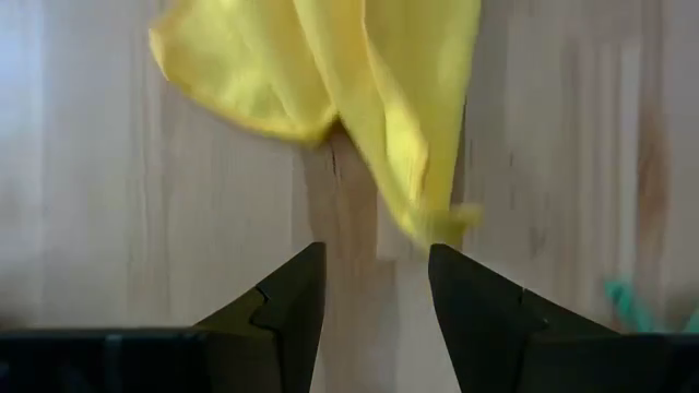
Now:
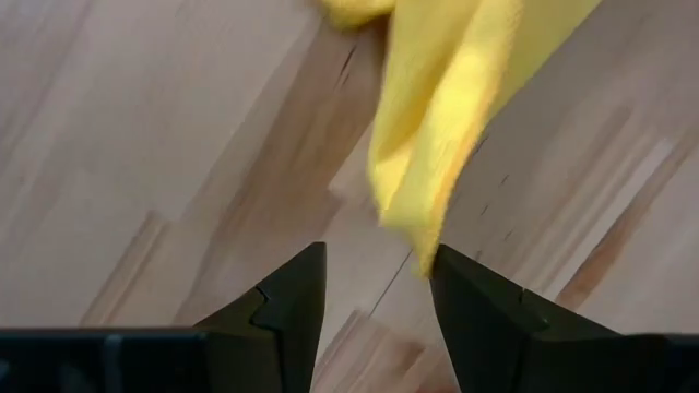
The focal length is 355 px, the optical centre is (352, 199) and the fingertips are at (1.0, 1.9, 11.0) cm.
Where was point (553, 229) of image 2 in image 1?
[584, 170]
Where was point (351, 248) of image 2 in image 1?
[417, 292]
